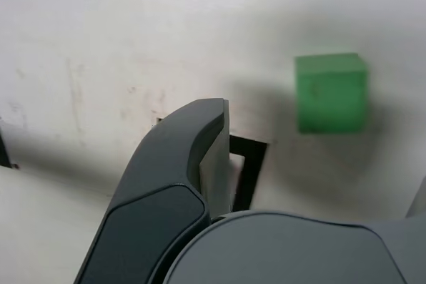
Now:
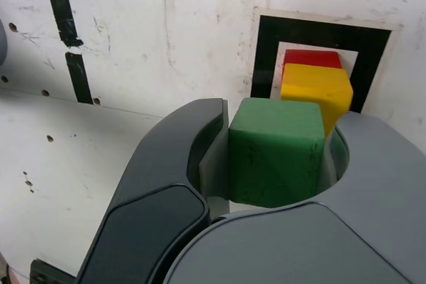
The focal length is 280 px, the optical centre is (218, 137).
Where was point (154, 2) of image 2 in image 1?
[63, 94]
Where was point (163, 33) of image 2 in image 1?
[74, 120]
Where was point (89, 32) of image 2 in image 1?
[5, 110]
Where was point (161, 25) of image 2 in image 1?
[72, 113]
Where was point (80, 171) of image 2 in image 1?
[3, 223]
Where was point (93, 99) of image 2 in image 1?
[12, 164]
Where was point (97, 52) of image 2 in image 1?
[13, 127]
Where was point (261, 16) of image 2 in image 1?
[159, 119]
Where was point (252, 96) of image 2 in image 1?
hidden
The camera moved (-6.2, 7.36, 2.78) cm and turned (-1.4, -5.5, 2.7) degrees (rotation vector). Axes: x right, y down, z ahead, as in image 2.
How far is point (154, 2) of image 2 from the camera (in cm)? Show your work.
In image 1: (63, 94)
Lens distortion: small
Without the rotation = (63, 94) rotated by (1.4, 5.5, -2.7) degrees = (94, 96)
Shift in y = 96 - 2 = 94 px
Pixels from centre = 96 - 137 = -41 px
Depth = (focal length * move down - pixels from centre * move ahead) / shift = (280 * 7.36 - (-41) * 2.78) / 94 = (2060.8 - (-113.98)) / 94 = 2174.78 / 94 = 23.1 cm
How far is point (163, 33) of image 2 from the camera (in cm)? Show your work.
In image 1: (74, 120)
Lens distortion: small
Without the rotation = (74, 120) rotated by (1.4, 5.5, -2.7) degrees = (106, 120)
Shift in y = 120 - 33 = 87 px
Pixels from centre = 120 - 137 = -17 px
Depth = (focal length * move down - pixels from centre * move ahead) / shift = (280 * 7.36 - (-17) * 2.78) / 87 = (2060.8 - (-47.26)) / 87 = 2108.06 / 87 = 24.2 cm
